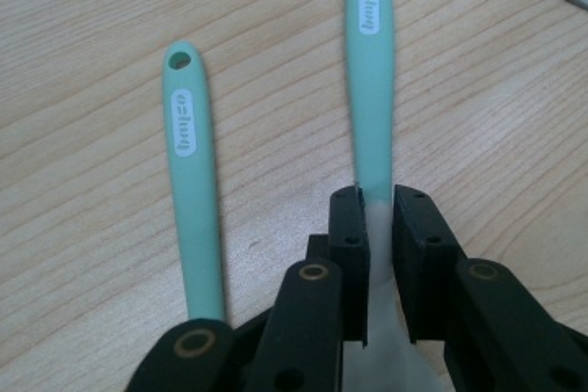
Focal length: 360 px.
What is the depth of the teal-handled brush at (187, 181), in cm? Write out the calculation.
Physical size: about 1.3 cm
Edge pixels: (171, 183), (214, 179)
Size in pixels = sqrt((214 - 171)^2 + (183 - 179)^2) = 43 px
Distance from the camera = focal length * physical size / size in pixels = 360 * 1.3 / 43 = 10.9 cm
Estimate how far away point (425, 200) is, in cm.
9.0
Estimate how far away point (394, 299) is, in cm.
9.3
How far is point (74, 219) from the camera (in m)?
0.116
